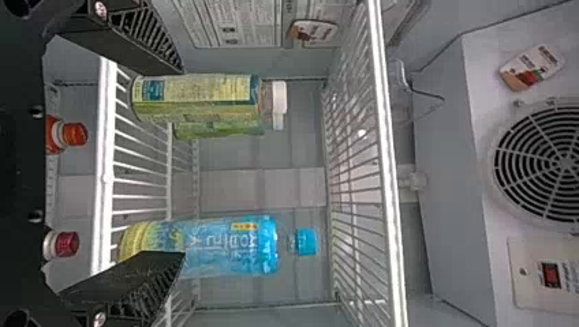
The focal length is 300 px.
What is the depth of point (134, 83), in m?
0.334
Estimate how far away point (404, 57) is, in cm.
56.3
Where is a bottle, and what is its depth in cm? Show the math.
Pixel: (230, 245)
Edges: (119, 249), (317, 244)
Size in the image = √((317 - 119)² + (249 - 244)²) = 198 px
Actual size ≈ 20.7 cm
Distance = focal length · actual size / size in the image = 300 · 20.7 / 198 = 31.4 cm
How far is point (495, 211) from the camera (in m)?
0.437
